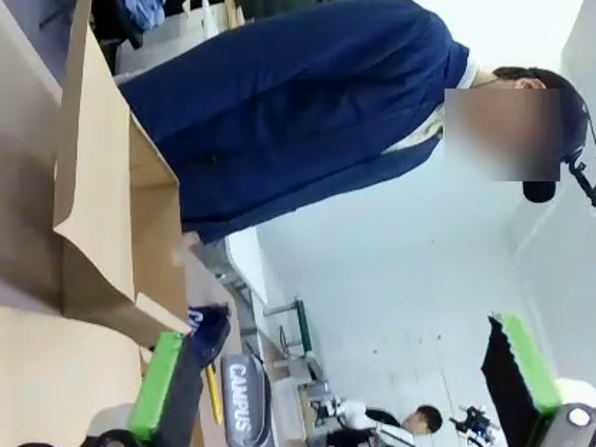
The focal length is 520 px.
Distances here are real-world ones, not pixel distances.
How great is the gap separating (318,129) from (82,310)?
53.8cm

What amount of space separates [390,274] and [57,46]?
295.9 cm

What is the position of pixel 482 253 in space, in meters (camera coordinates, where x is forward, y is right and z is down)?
(4.067, 1.509, 0.255)

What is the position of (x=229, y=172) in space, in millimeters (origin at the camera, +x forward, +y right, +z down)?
(912, -122, -91)

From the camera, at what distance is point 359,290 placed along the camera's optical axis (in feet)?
13.329

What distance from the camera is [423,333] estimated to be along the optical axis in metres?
3.822

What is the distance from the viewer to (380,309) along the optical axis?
3.961m

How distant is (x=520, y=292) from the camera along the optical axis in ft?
12.723

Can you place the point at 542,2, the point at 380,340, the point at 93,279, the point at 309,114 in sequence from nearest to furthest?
1. the point at 93,279
2. the point at 309,114
3. the point at 542,2
4. the point at 380,340

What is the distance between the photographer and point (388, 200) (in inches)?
152.32

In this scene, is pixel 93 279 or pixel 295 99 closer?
pixel 93 279

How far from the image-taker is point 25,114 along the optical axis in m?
0.485

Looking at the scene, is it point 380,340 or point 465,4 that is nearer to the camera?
point 465,4

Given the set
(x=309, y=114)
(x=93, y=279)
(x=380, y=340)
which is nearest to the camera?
(x=93, y=279)

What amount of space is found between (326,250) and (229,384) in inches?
124.07

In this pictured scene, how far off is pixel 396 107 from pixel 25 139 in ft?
2.034

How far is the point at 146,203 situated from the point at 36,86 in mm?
234

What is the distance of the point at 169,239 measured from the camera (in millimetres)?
672

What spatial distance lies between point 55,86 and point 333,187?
56.9 centimetres

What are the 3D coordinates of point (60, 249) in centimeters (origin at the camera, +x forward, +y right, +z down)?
(51.5, -25.4, 2.9)

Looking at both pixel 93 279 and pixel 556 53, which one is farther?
pixel 556 53

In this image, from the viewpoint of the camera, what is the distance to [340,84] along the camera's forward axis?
0.861 metres

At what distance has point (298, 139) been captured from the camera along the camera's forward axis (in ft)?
2.928
